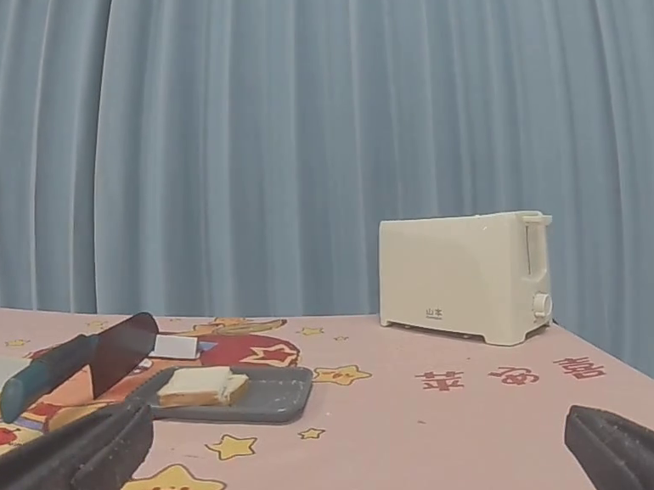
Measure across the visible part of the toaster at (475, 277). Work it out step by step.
True span ≈ 23.8 cm
Endpoints: (380, 279), (550, 277)
Span in the image = √((550 − 380)² + (279 − 277)²) = 170 px
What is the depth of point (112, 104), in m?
1.262
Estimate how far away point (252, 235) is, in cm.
125.0
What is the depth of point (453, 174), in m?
1.245
